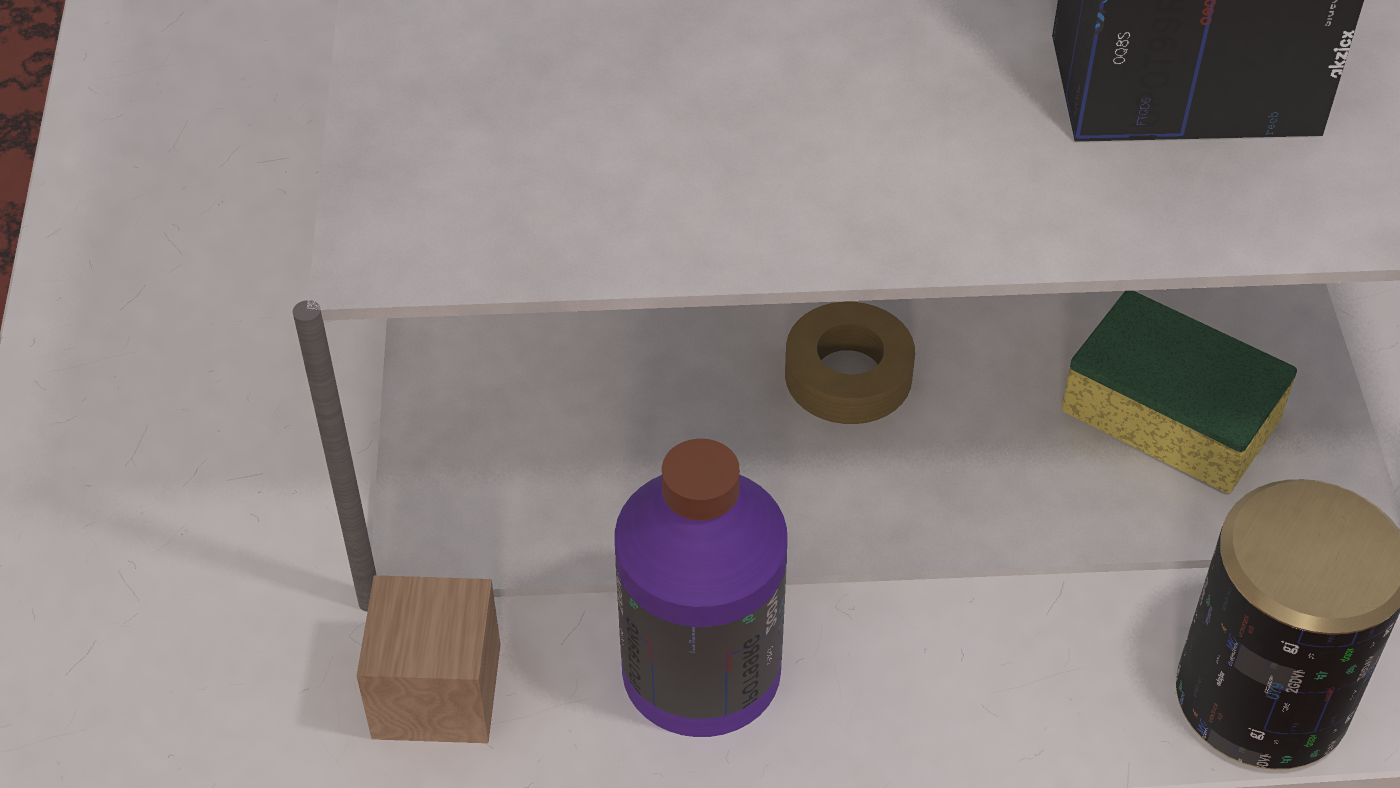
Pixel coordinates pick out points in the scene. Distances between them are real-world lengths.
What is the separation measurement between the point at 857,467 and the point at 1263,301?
232 mm

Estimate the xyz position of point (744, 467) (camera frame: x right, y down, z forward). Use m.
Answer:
(0.021, 0.034, 0.968)

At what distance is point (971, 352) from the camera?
3.326 ft

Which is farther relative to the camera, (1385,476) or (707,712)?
(1385,476)

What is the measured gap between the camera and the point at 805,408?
0.990 metres

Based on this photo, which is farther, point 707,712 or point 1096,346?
point 1096,346

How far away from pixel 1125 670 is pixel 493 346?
0.339 meters

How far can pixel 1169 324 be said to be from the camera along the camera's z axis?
97.5cm

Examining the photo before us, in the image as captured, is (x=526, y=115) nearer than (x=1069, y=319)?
Yes

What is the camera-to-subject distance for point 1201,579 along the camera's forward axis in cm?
93.4

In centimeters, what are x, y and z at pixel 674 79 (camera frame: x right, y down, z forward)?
(-1.1, -13.1, 86.4)

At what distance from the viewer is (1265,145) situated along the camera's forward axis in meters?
0.837

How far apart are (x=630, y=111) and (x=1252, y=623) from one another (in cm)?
32.0

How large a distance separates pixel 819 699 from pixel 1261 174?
0.938 ft

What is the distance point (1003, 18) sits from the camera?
0.889 metres

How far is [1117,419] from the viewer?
96.7cm

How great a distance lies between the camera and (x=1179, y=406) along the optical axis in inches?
37.12
